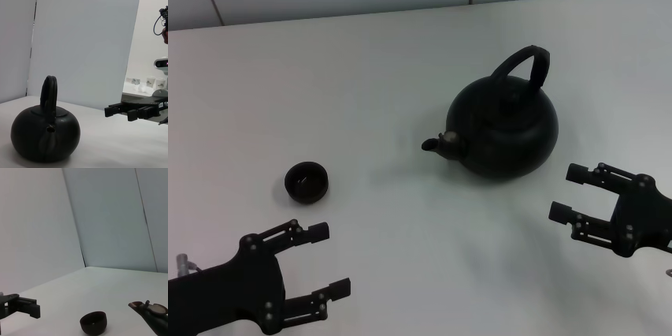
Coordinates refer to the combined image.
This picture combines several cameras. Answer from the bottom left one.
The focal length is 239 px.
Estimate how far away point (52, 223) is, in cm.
96.3
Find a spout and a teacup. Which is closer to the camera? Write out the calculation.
Spout: pixel (146, 307), depth: about 30.5 cm
Teacup: pixel (93, 322), depth: about 46.9 cm
Compare the depths: 30.5 < 46.9
Closer: spout
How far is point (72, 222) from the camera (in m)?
1.02
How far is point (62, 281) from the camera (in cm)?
90.2
